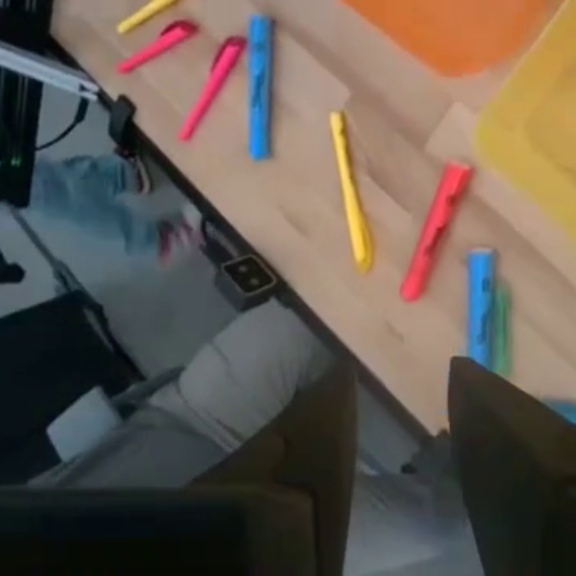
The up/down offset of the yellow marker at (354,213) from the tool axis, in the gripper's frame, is 3.8 cm down.
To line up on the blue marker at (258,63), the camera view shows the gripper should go up.
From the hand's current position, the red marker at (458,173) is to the right.
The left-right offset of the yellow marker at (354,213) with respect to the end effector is 1.3 cm left.
